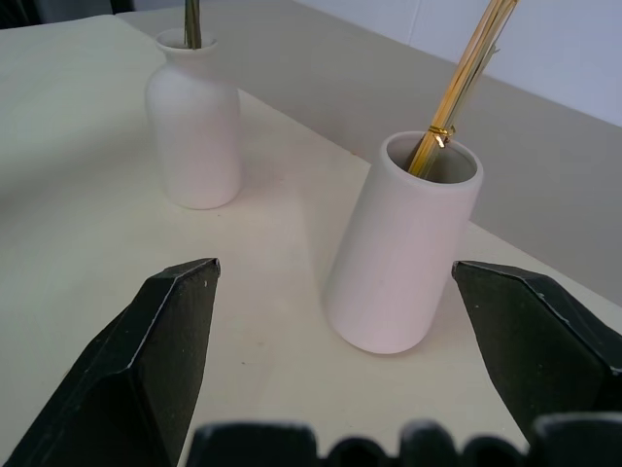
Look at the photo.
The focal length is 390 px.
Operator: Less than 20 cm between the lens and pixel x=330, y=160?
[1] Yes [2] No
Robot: 2
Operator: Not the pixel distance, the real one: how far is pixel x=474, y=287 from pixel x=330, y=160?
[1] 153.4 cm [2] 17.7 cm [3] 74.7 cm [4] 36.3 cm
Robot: 4
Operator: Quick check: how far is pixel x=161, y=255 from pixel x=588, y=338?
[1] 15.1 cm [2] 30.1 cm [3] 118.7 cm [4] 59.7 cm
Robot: 2
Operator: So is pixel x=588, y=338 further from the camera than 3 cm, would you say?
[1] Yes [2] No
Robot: 1
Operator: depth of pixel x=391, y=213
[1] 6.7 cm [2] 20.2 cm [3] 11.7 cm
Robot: 2
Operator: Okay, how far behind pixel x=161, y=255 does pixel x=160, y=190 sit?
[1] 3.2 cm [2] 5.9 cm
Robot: 2
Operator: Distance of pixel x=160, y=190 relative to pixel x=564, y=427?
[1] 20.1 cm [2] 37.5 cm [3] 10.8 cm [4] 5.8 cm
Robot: 2
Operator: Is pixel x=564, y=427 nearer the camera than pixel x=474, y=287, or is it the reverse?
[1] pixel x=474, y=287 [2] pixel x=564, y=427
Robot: 2
